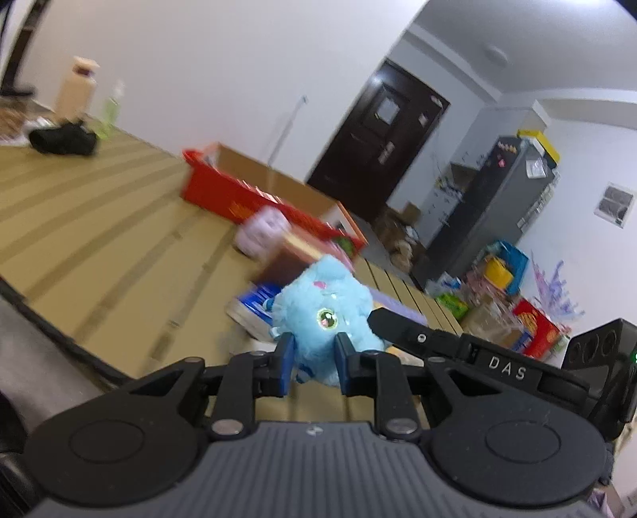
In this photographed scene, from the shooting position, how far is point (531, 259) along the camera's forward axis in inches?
79.07

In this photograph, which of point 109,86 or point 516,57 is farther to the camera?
point 516,57

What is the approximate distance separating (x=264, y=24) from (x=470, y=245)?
2277mm

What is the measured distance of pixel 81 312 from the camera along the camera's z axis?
177 millimetres

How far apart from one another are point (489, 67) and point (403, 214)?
240.5 centimetres

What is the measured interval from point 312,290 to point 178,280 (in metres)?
0.17

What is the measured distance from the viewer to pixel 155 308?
23.3 cm

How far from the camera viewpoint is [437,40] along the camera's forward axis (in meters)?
2.77

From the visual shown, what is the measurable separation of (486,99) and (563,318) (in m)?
3.23

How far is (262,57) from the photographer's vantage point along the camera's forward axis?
1358mm

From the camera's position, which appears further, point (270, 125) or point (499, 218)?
point (499, 218)

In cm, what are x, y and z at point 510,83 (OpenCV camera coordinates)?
(241.4, -226.3, 256.7)

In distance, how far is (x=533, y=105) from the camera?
2223mm

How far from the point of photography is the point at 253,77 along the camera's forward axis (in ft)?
4.62

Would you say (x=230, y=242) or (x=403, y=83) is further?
(x=403, y=83)

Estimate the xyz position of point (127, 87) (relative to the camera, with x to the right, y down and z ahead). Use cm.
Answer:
(-121.6, -115.5, 137.1)

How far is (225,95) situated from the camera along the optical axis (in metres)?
1.45

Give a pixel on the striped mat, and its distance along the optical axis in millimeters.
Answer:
(100, 223), 271 millimeters
